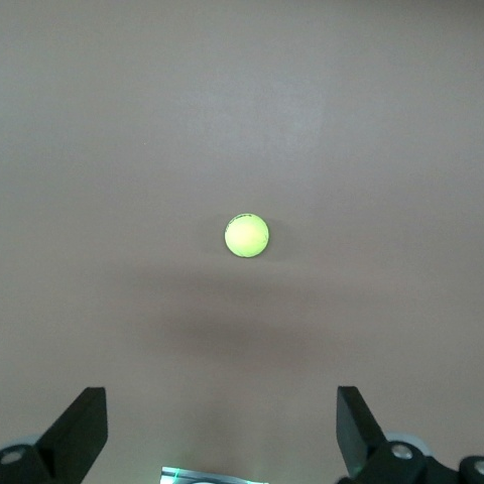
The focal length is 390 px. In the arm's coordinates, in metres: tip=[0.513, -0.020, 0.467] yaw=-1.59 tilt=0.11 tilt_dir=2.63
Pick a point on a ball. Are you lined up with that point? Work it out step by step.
Ball: pixel (246, 235)
Spot straight below the gripper: (256, 234)
Offset right in the image ≈ -0.015 m
Offset up in the image ≈ -0.001 m
Image right, in the arm's axes = (cos(yaw), sin(yaw)) = (cos(-1.59), sin(-1.59)) = (-0.019, -1.000)
Image up, in the arm's axes = (-sin(yaw), cos(yaw)) = (1.000, -0.019)
Move = offset right · image right + offset up · image up = -0.015 · (-0.019, -1.000) + (-0.001) · (1.000, -0.019) = (-0.001, 0.015) m
Goal = tip + move = (0.513, -0.020) + (-0.001, 0.015) = (0.512, -0.005) m
Distance to move = √((-0.001)² + 0.015²) = 0.015 m
Lined up (within 0.02 m)? 0.015 < 0.02, so yes
